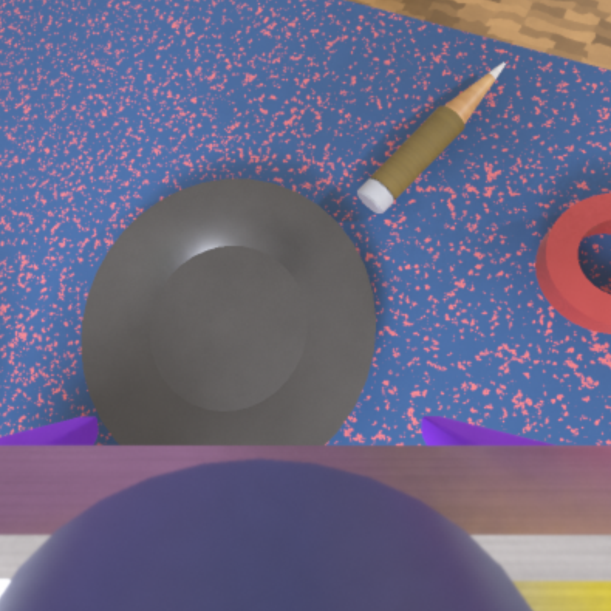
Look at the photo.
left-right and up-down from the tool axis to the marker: 76 millimetres right; 92 millimetres up
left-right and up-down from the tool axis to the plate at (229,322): 14 millimetres left; 7 millimetres up
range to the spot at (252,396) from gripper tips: 93 millimetres
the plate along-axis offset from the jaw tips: 106 millimetres
